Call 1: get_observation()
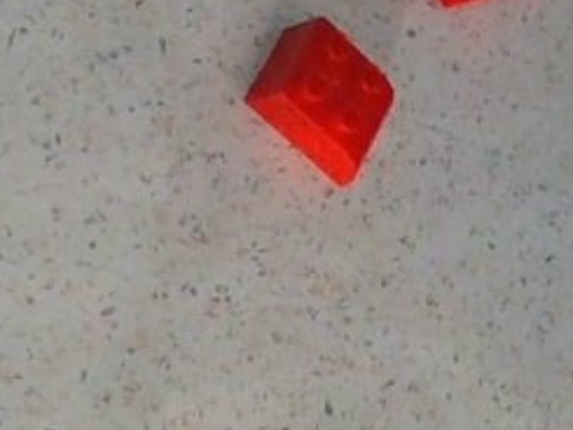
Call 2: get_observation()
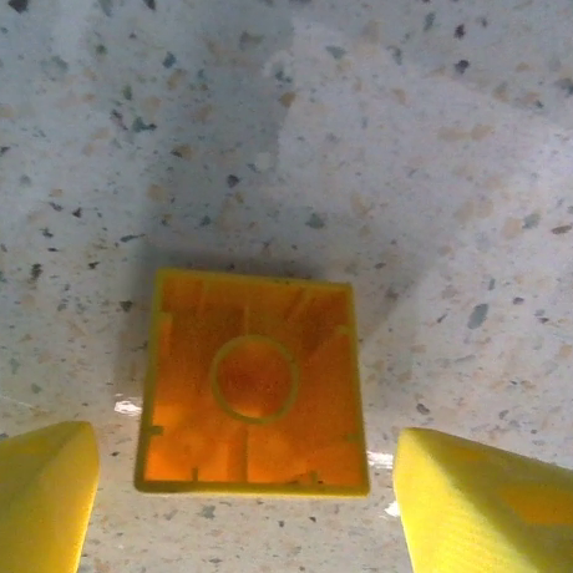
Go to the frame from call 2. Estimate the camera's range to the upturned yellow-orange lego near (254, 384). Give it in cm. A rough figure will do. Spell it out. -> eight centimetres
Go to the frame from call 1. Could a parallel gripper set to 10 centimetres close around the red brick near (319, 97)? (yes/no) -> yes
